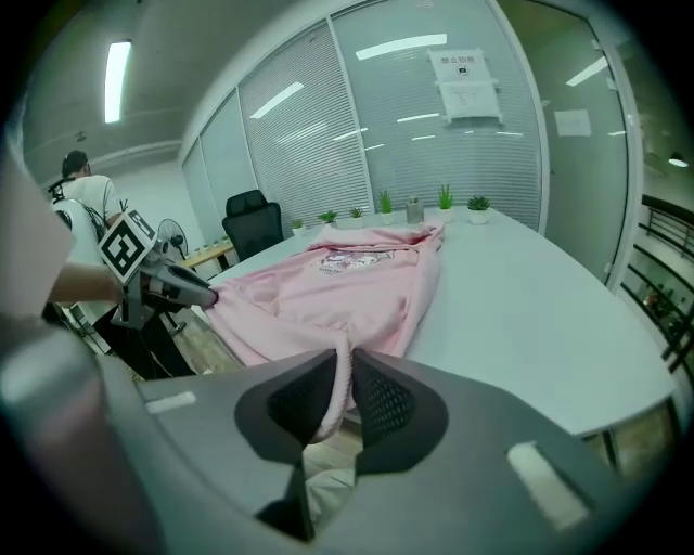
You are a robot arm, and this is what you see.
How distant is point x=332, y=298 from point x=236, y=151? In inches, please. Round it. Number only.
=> 81
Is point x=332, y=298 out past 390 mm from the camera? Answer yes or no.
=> No.
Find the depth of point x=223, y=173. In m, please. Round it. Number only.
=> 1.55
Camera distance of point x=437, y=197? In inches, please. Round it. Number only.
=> 34
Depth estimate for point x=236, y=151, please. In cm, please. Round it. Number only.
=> 131
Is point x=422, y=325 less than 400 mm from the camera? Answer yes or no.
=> Yes.
